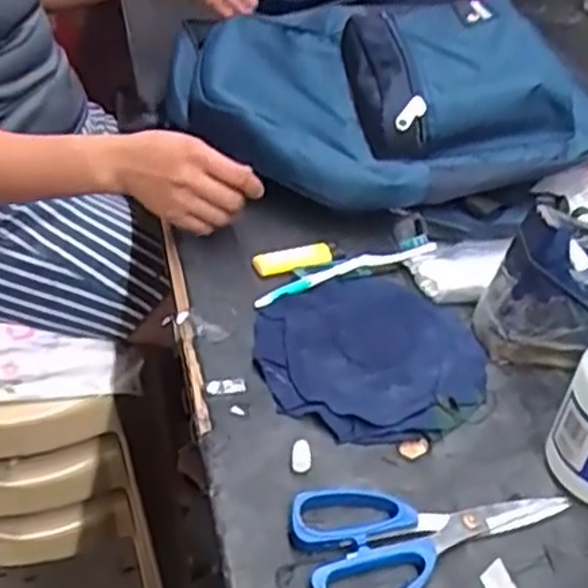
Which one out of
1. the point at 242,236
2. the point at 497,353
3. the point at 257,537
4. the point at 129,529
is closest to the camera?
the point at 257,537

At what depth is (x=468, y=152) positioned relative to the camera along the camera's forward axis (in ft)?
2.51

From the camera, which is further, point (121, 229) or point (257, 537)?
point (121, 229)

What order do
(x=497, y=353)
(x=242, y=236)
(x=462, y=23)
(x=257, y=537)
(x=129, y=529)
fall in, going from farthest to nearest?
(x=129, y=529)
(x=462, y=23)
(x=242, y=236)
(x=497, y=353)
(x=257, y=537)

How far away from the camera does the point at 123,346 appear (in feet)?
2.83

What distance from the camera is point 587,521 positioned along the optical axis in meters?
0.52

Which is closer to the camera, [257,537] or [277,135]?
[257,537]

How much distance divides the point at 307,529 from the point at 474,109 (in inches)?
17.57

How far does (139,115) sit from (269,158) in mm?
234

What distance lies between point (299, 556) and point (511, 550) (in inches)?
5.13

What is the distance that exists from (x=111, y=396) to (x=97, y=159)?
280 millimetres

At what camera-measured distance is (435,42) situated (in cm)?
79.4

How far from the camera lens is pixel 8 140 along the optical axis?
2.222 feet

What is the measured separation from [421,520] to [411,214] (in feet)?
1.07

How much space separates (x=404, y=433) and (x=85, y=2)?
746 mm

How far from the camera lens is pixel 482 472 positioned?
54.6 cm

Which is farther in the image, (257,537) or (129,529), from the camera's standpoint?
(129,529)

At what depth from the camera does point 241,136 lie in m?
0.71

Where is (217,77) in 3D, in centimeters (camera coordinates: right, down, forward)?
(-7.3, -20.7, 76.0)

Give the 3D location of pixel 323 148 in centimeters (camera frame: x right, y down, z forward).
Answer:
(2.8, -13.6, 75.3)

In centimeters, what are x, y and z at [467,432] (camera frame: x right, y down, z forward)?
(12.1, 9.7, 57.3)

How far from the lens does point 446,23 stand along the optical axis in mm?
824

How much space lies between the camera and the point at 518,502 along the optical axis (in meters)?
0.52
